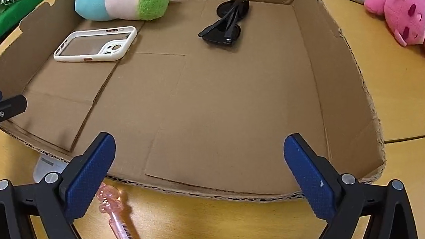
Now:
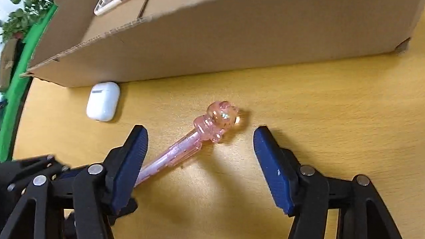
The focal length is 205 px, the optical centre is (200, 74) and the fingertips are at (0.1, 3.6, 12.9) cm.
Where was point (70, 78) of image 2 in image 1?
[9, 128]
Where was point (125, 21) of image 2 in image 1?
[80, 89]
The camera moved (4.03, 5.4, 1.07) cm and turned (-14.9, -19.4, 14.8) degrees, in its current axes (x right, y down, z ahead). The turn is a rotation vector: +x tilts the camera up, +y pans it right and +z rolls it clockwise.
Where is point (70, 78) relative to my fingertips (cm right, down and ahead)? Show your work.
In image 1: (9, 128)
Lens distortion: too large to triangulate
Depth by eye ≈ 21.9 cm
Right of the camera ≈ -16.2 cm
Down from the camera ≈ 0.4 cm
Offset = (right, down, depth) − fingertips = (-16.2, 0.4, 21.9) − (0.1, 3.6, 12.9) = (-16.3, -3.2, 9.0) cm
Between the fingers? no
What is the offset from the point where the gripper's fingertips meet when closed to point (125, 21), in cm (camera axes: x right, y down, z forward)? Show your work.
In image 1: (80, 89)
Lens distortion: too large to triangulate
Depth by eye ≈ 27.5 cm
Right of the camera ≈ -10.8 cm
Down from the camera ≈ -7.7 cm
Offset = (right, down, depth) − fingertips = (-10.8, -7.7, 27.5) − (0.1, 3.6, 12.9) = (-10.9, -11.3, 14.6) cm
Between the fingers? no
